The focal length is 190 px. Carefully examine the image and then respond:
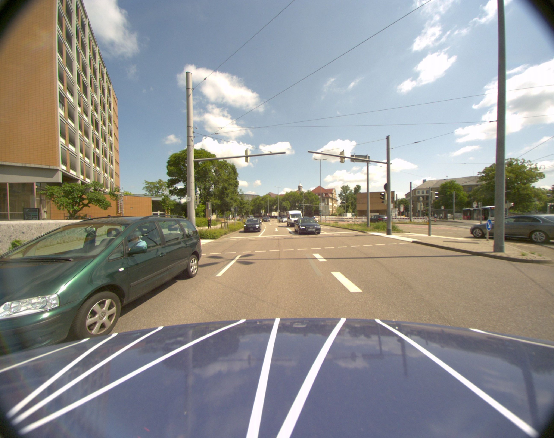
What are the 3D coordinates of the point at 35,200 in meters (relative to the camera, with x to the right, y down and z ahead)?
(-31.64, -2.69, 25.37)

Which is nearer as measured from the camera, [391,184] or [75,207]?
[391,184]

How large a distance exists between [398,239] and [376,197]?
1702 inches

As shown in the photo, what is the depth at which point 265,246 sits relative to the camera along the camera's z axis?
11721 mm

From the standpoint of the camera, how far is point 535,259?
6.20m

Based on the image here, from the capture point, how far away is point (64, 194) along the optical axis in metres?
23.2

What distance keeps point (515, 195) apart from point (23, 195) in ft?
387

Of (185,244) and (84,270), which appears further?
(185,244)

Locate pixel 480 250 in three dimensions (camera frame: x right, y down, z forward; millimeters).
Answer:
(8252, 1207, 7921)

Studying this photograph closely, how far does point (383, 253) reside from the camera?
27.9 ft

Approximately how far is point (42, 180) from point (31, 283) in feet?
109

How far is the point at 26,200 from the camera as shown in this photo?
992 inches

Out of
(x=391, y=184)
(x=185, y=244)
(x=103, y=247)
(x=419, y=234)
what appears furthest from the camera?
(x=419, y=234)

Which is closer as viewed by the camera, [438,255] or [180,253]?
[180,253]

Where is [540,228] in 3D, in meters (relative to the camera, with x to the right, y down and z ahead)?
(12.79, 0.37, 9.48)

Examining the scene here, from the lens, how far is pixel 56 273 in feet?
8.37

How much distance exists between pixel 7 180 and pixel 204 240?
26.2m

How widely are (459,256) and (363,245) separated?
4.02m

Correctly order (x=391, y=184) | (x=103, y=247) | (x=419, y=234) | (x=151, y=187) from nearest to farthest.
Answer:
(x=103, y=247)
(x=391, y=184)
(x=419, y=234)
(x=151, y=187)

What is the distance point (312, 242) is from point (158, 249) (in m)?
9.63

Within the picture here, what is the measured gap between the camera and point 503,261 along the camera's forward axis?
621 centimetres

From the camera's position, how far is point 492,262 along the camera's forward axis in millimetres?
6421

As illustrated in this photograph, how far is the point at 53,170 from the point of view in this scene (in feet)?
77.9
